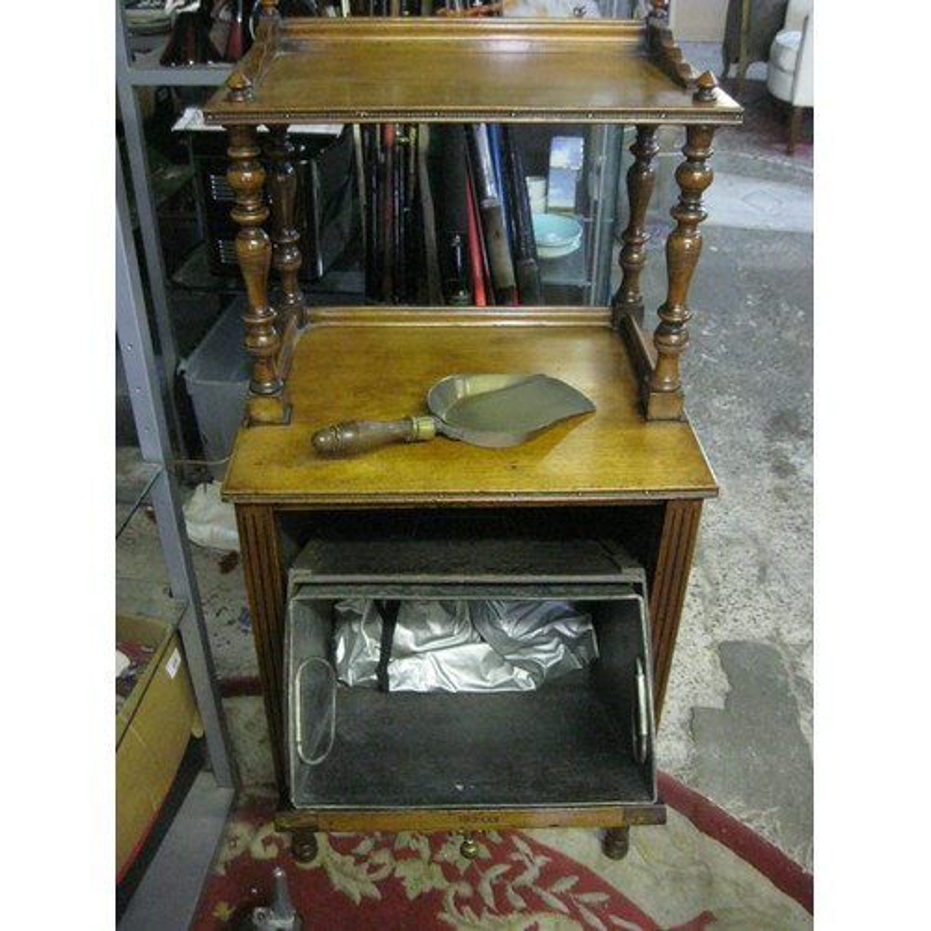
The turned wooden column near x=254, y=278 lies at roughly 1.21 m from the camera.
The estimated depth of the brass shovel scoop near x=468, y=412 from the camera is 1.31 m.
Of the surface at x=228, y=624 and the silver foil bag near x=462, y=645, the more distant from the viewpoint is the surface at x=228, y=624.
Taking depth into account, the surface at x=632, y=421 and the cardboard box near x=149, y=734 are 0.51 m apart.
